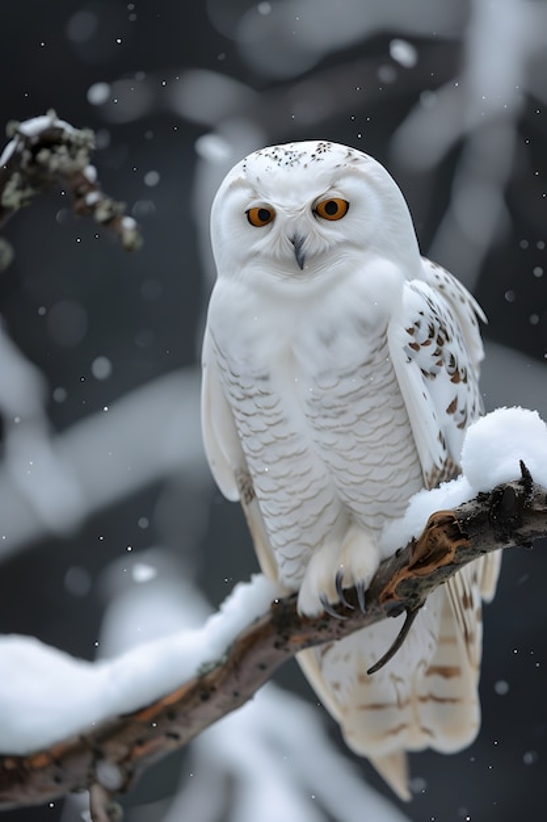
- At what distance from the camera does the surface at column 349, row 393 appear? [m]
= 1.38
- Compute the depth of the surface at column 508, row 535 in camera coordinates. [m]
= 1.18
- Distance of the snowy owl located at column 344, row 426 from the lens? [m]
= 1.38
